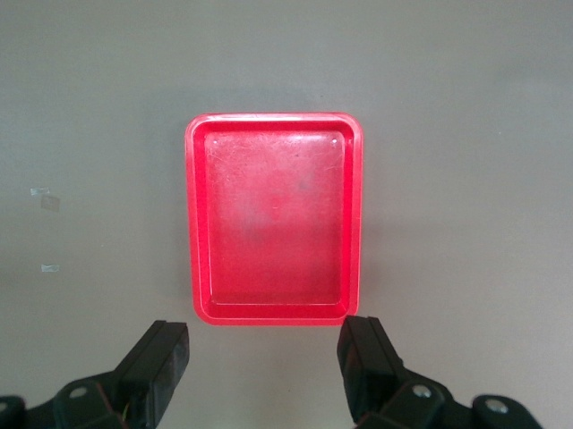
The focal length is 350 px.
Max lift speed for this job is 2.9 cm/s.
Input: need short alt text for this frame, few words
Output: Empty red tray on a grey surface
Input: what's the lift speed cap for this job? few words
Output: 2.9 cm/s
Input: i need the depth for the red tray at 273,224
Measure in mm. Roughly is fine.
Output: 566
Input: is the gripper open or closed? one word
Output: Open
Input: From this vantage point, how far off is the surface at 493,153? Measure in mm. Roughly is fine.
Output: 540
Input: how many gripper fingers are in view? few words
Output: two fingers
